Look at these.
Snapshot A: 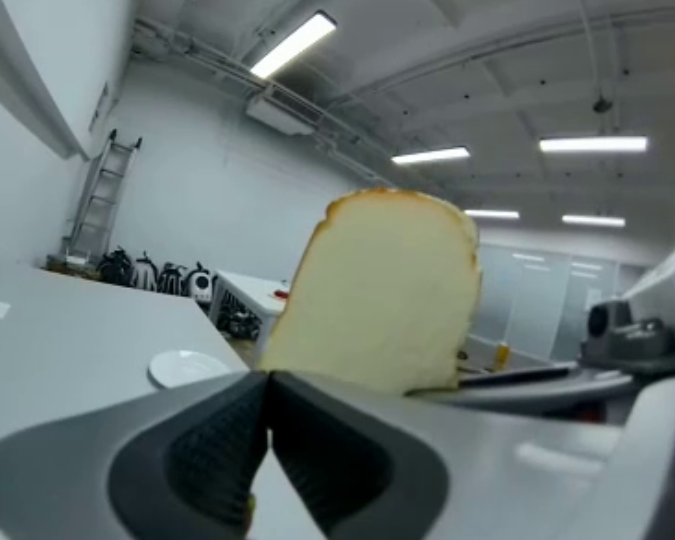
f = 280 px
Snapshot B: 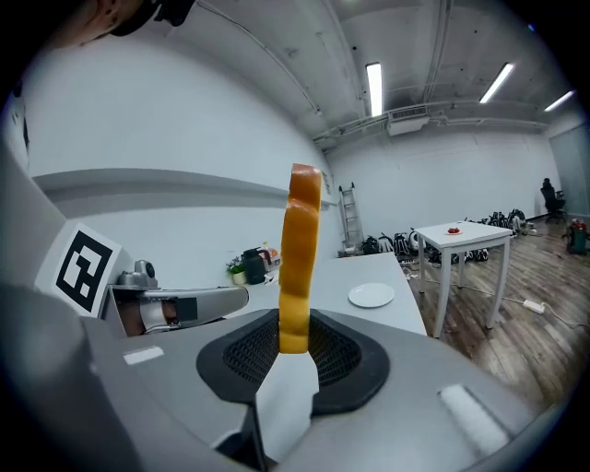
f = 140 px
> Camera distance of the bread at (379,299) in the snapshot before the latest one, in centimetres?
16.2 centimetres
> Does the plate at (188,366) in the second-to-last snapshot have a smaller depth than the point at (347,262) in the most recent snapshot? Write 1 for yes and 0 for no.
1
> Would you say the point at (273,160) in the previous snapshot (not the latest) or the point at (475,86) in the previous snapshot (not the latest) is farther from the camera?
the point at (273,160) in the previous snapshot (not the latest)
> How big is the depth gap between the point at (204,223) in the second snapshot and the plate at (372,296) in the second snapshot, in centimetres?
37.2 centimetres
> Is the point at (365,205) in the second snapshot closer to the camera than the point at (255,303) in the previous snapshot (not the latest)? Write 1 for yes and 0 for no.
0
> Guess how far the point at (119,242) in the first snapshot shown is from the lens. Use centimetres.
255.8 centimetres
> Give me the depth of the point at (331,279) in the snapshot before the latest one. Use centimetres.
16.9 centimetres
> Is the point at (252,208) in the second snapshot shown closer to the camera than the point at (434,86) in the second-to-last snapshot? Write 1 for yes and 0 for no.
1
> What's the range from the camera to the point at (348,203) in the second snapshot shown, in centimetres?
333.3 centimetres
